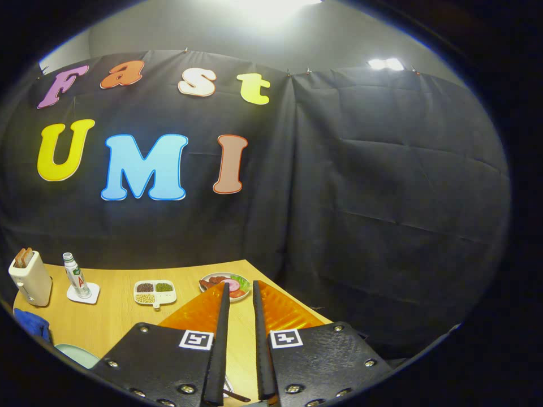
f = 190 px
How far into the scene is the spot at pixel [361, 258], counting from the camera in m? Reply in plain English.
It's 0.724 m away.
camera to the wooden table near [115, 321] distance pls
Answer in m. Reply in plain English.
I'd say 0.287 m.
which of the spot at pixel [255, 210] and the spot at pixel [211, 323] does the camera see from farther away
Reply in plain English.
That would be the spot at pixel [255, 210].
Range to the spot at pixel [278, 82] in m? Reply in plain English.
Estimated at 0.944 m.
